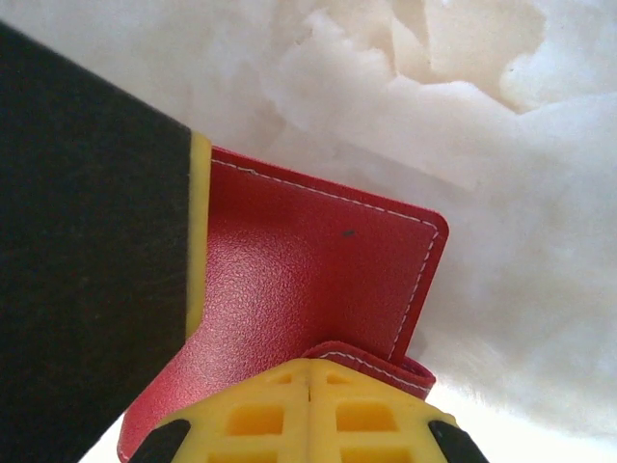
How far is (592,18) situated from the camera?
9.4cm

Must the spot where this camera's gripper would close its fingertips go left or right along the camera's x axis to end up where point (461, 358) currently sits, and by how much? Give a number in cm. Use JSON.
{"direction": "right", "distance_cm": 4.5}

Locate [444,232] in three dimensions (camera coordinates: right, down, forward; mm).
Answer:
(38, -1, 105)

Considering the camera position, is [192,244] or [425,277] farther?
[425,277]

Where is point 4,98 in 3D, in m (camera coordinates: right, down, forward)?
(-0.027, -0.012, 0.033)

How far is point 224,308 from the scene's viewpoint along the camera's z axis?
11.2cm

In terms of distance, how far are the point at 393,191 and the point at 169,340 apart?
7.4cm

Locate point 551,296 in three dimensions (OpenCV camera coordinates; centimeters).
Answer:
(6.8, 1.7, 10.5)

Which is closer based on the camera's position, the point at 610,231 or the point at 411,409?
the point at 411,409

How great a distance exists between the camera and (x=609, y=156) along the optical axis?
0.097 meters

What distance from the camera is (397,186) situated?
4.29 inches

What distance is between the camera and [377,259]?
0.350 ft

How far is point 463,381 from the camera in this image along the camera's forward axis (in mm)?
113

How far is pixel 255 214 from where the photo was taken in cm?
10.8

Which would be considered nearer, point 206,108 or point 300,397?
point 300,397

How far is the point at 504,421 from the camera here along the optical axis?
0.367 feet

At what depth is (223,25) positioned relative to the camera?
113 mm

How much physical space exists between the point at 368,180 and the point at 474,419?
0.079 m

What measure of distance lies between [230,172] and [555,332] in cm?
10.2

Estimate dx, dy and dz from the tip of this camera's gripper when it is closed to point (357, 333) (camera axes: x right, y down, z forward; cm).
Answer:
(1.3, -0.7, 1.6)

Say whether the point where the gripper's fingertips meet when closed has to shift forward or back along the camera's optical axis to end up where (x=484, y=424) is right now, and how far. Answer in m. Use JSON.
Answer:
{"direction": "forward", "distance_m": 0.020}

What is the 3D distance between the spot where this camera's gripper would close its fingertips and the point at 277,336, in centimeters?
2.2

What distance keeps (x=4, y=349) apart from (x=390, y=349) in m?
0.092

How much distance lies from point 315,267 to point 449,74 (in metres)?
0.064

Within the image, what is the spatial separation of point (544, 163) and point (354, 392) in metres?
0.078
